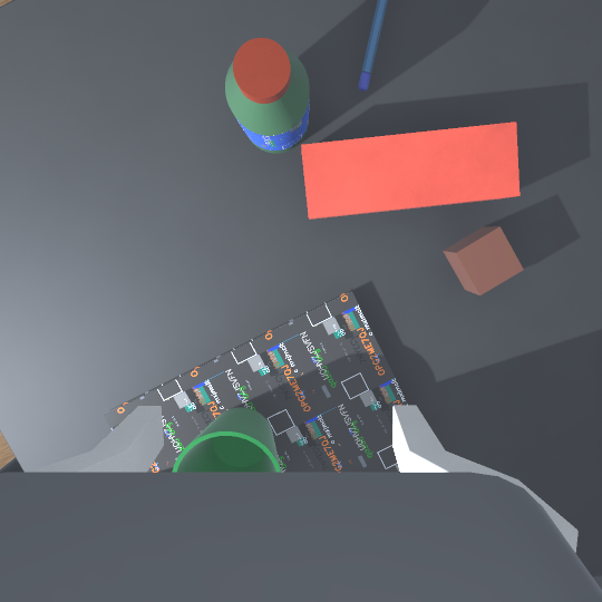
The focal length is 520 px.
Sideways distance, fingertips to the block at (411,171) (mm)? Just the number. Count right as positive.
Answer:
76
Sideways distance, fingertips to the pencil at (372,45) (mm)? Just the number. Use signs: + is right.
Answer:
51
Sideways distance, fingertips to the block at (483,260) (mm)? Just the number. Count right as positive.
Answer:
131
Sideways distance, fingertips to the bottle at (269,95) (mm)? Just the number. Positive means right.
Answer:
-15
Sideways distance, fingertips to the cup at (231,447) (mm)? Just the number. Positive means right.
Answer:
-60
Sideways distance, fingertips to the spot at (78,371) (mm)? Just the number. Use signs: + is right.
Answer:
-186
